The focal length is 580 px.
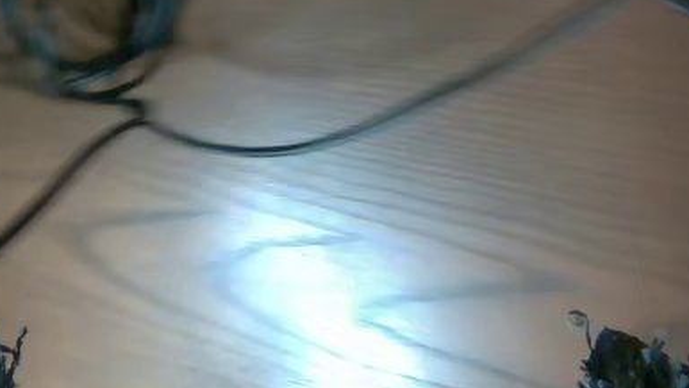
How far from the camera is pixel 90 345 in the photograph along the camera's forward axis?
1.255ft

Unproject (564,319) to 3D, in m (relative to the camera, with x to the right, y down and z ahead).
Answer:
(0.117, 0.067, 0.325)

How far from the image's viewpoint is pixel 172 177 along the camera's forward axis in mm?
338

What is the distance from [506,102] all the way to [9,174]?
0.305m

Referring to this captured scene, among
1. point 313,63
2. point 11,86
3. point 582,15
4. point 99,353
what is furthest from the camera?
point 99,353

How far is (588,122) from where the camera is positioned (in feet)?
0.972

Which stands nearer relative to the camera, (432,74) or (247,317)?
(432,74)

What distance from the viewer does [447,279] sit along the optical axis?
0.330 meters

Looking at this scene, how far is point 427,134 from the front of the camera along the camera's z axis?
1.015 ft

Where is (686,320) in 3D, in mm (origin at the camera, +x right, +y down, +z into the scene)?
(173, 64, 316)

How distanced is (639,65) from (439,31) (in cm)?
9.4

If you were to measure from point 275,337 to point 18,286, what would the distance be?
185mm

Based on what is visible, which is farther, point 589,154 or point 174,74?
point 174,74

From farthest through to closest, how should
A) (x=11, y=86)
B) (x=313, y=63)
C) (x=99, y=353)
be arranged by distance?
(x=99, y=353) → (x=11, y=86) → (x=313, y=63)

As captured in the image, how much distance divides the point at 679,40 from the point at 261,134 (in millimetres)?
208

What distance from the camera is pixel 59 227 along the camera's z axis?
1.184 ft

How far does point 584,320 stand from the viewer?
324 mm

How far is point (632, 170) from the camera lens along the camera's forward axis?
0.982ft

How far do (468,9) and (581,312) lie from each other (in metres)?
0.169

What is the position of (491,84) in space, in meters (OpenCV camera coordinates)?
(0.073, -0.055, 0.298)

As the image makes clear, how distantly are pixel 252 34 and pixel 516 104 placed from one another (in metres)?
0.142

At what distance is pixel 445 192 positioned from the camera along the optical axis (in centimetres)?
31.7
